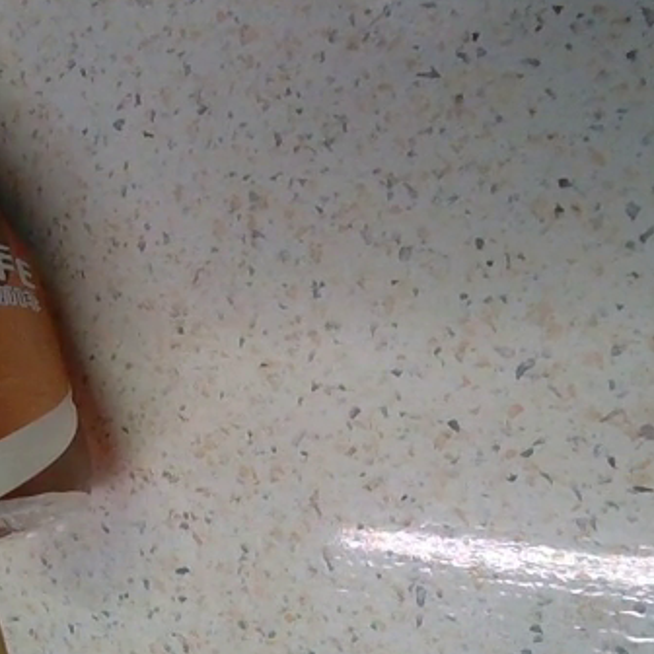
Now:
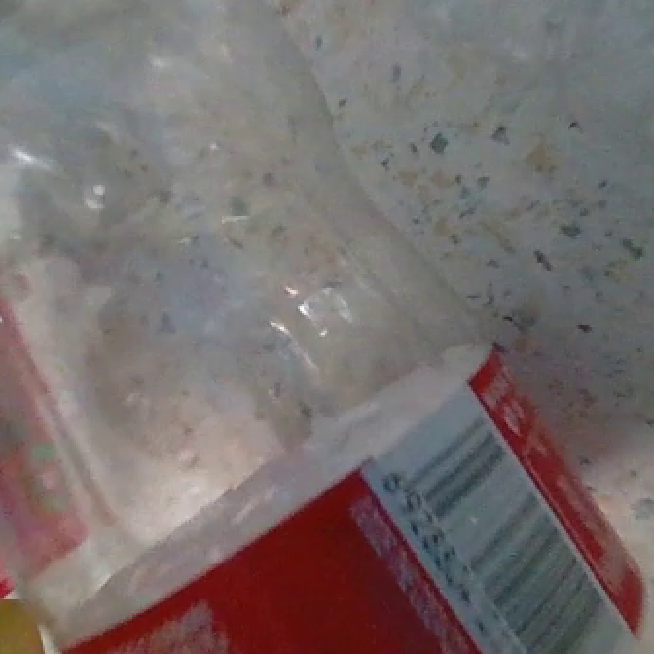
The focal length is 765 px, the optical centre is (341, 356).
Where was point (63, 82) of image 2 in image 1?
out of view
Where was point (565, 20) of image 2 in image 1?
out of view
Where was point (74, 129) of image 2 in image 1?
out of view
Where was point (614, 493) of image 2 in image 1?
out of view
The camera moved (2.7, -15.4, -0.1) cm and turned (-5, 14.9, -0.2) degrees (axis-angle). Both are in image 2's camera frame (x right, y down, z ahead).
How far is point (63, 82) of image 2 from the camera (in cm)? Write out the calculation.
Match in image 1: out of view, so can't triangulate
Depth by eye ≈ 12.1 cm
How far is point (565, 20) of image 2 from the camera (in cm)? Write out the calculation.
Match in image 1: out of view, so can't triangulate
Depth by eye ≈ 10.1 cm
